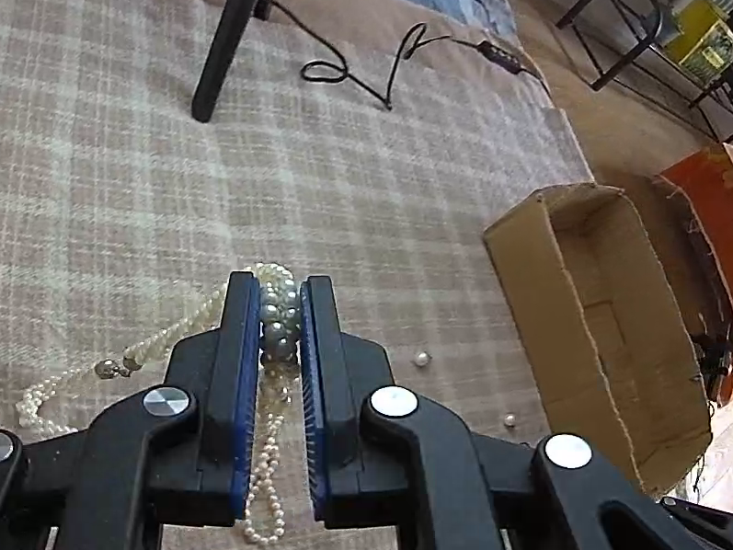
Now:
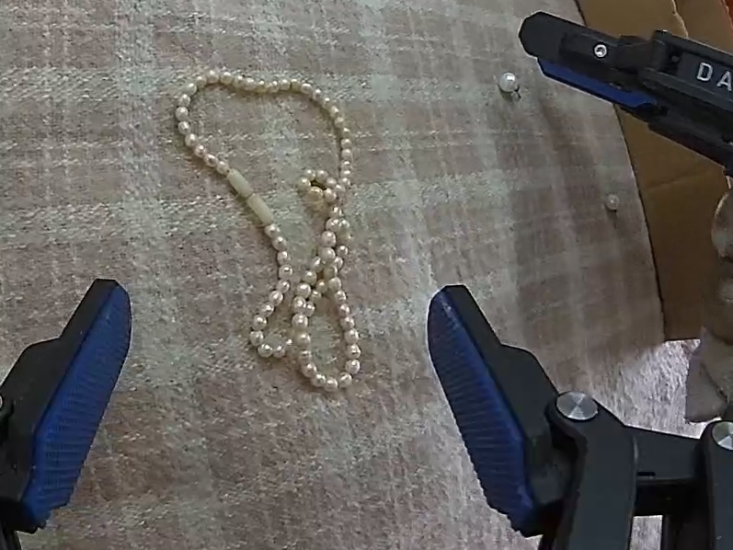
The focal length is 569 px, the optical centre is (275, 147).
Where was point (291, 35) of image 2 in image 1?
hidden
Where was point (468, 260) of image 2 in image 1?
hidden
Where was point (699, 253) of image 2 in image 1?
hidden
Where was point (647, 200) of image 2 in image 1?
[549, 413]
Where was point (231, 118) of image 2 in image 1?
hidden
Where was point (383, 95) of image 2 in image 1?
hidden
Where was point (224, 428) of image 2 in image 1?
out of view
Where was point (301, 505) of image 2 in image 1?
out of view
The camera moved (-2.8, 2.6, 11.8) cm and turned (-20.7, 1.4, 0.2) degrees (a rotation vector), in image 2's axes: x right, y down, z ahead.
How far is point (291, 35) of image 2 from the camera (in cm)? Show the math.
Match in image 1: hidden, so can't triangulate
Depth by eye ≈ 19.4 cm
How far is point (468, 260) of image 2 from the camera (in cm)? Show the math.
Match in image 1: hidden, so can't triangulate
Depth by eye ≈ 20.4 cm
